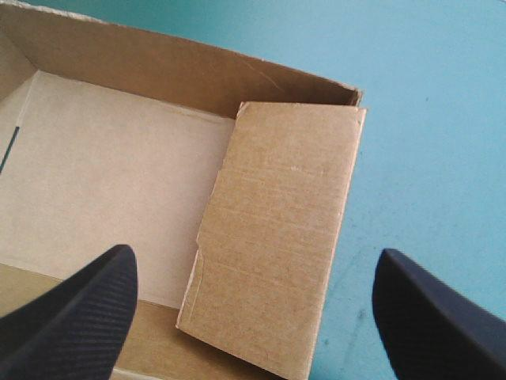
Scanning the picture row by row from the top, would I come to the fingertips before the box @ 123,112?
No.

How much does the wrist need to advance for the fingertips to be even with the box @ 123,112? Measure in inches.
10.2 in.

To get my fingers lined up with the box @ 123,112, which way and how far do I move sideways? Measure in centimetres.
Left 12.2 cm.

